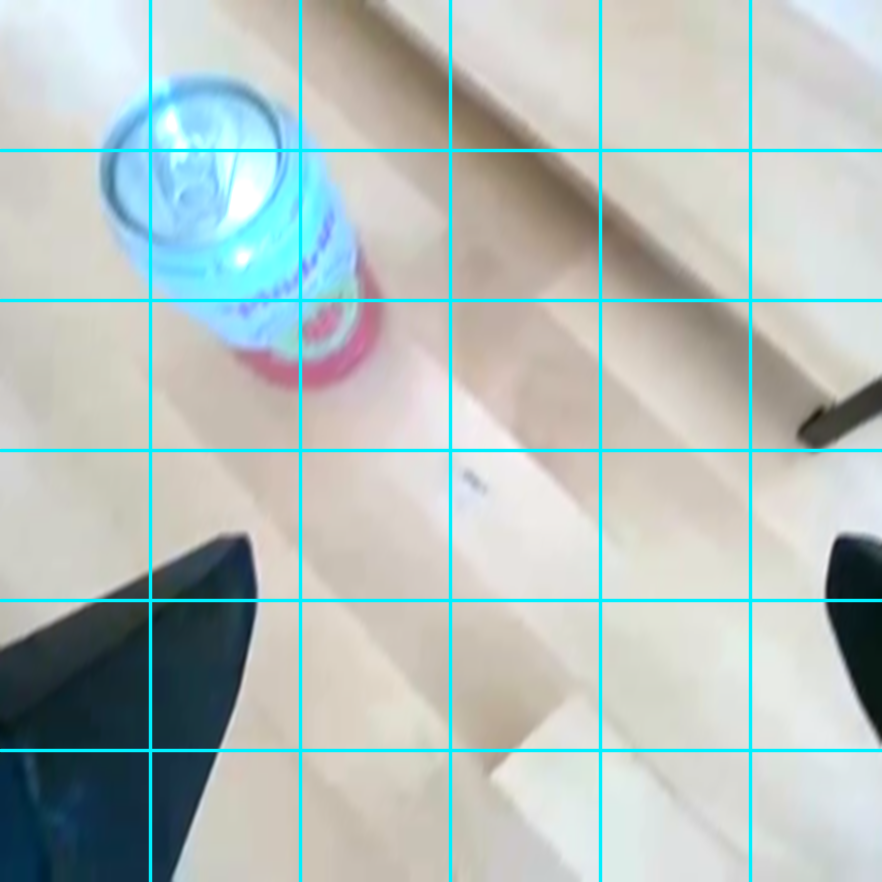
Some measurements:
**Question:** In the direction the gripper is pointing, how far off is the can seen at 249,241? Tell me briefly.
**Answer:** 0.131 meters forward.

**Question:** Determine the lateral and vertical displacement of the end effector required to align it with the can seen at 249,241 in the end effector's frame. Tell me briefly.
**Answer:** 0.076 meters to the left and 0.030 meters up, roughly.

